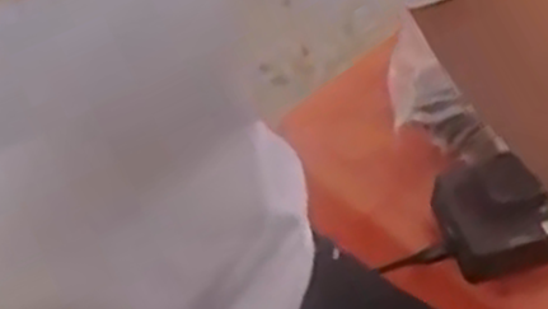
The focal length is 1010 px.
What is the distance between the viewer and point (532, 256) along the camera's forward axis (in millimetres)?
675

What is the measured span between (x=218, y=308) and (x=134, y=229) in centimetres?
6.9

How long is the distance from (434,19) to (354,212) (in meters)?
0.360

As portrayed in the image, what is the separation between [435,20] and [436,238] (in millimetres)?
328

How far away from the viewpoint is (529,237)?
2.184 ft

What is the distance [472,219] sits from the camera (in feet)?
2.205

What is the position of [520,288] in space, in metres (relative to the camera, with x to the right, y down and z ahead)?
(0.165, 0.089, 0.674)

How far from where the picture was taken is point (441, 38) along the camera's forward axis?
38.8 cm

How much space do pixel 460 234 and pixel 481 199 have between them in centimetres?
2.8

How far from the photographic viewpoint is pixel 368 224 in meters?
0.729

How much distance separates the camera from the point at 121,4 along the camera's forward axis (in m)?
0.317

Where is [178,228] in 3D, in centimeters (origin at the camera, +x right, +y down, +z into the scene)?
(-3.7, 2.9, 39.9)

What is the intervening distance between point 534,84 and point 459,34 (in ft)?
0.148

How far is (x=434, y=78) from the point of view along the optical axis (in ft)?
2.414

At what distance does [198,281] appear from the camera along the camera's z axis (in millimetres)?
420

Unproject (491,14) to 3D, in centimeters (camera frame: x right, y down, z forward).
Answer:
(8.0, -5.1, 36.6)

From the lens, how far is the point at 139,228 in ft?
1.250
